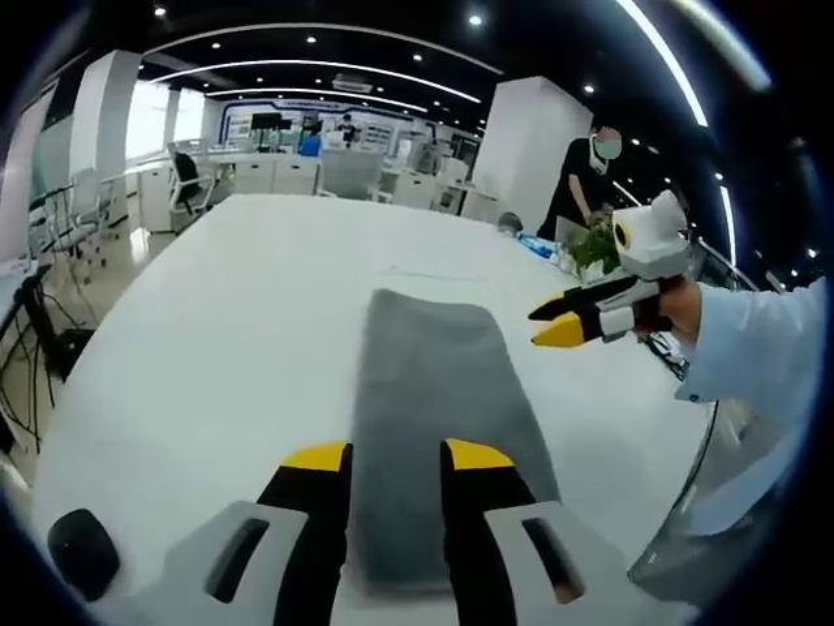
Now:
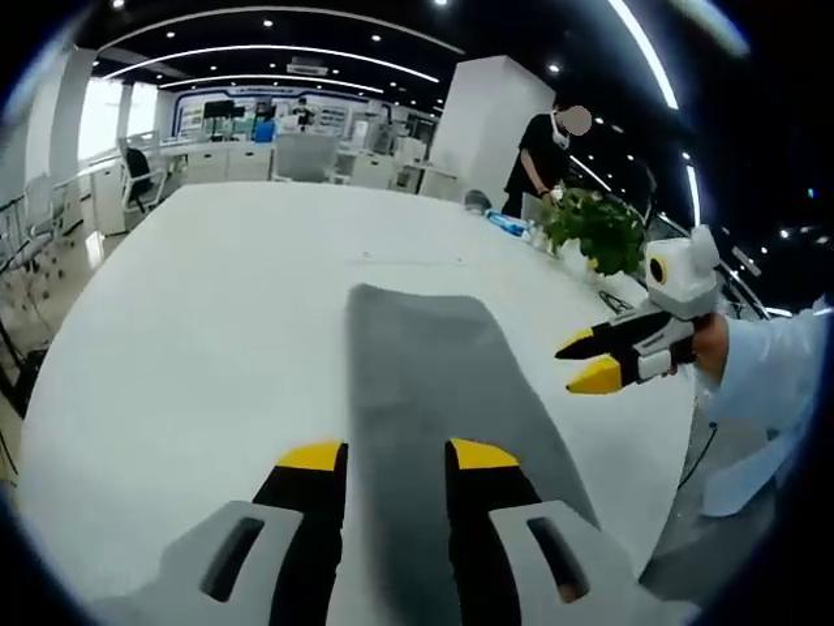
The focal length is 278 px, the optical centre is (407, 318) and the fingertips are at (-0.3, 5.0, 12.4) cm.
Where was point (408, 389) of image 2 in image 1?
[412, 388]
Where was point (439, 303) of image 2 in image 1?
[448, 309]
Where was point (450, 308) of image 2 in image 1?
[457, 314]
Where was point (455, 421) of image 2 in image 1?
[450, 421]
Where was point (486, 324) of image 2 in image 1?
[488, 328]
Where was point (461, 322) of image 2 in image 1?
[465, 327]
